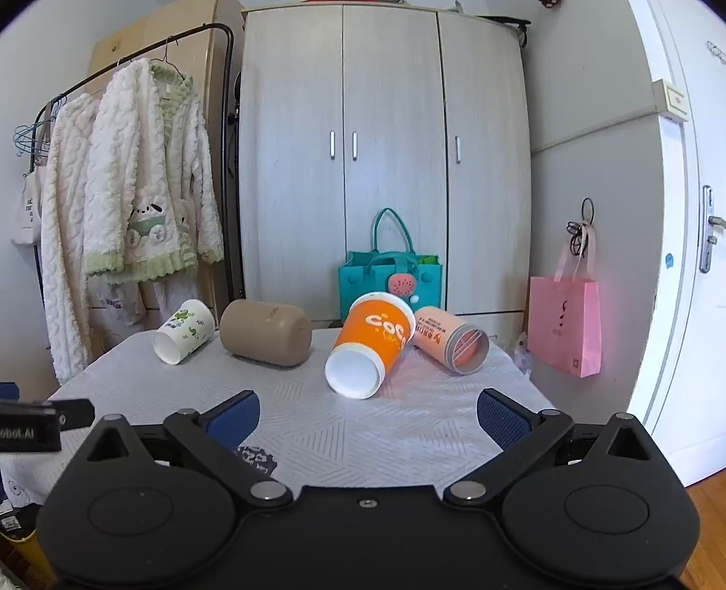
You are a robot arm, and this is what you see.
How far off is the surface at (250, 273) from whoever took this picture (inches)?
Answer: 42.6
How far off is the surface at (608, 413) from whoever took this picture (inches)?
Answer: 28.2
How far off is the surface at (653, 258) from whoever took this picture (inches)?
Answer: 21.9
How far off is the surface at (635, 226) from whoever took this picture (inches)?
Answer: 24.0
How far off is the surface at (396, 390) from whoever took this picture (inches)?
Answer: 14.0
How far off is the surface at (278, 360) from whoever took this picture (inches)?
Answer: 15.5
